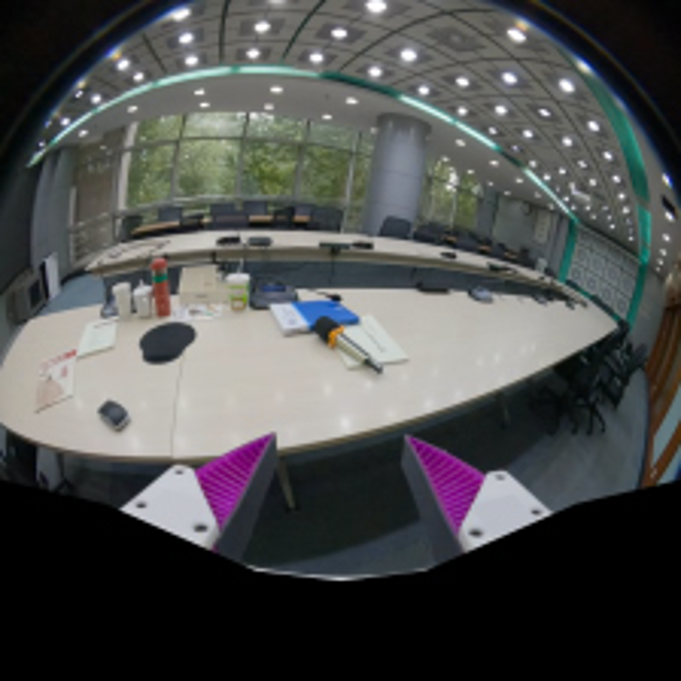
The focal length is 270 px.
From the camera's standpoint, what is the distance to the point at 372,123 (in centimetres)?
401.4

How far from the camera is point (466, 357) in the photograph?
921mm

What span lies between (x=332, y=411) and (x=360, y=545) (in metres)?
0.824

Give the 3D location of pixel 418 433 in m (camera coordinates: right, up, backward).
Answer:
(0.490, -0.595, -1.574)

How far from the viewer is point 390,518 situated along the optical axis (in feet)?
3.474

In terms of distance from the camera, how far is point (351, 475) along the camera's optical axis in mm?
1267

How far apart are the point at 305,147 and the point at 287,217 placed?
290.6 centimetres

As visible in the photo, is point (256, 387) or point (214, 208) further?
point (214, 208)

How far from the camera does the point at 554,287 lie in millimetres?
4194

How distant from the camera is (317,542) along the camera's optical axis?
0.914 metres

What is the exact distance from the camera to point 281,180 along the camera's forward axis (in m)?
4.809

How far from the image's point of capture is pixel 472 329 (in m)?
1.152

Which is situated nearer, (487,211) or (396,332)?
(396,332)

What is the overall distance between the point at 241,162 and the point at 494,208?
8.786 metres

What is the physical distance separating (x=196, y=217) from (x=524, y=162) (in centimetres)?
657.4

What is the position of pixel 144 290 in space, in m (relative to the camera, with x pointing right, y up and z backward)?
(-0.733, 0.184, -0.777)

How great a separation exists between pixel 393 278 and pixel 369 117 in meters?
3.498

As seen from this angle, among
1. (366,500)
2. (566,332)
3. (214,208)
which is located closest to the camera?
(366,500)

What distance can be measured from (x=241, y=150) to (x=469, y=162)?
5.562 metres

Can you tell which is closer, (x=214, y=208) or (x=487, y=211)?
(x=214, y=208)

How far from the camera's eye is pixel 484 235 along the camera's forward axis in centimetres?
846.5

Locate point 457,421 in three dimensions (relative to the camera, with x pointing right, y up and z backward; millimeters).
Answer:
(822, -574, -1690)

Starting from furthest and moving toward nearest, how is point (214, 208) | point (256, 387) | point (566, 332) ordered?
1. point (214, 208)
2. point (566, 332)
3. point (256, 387)
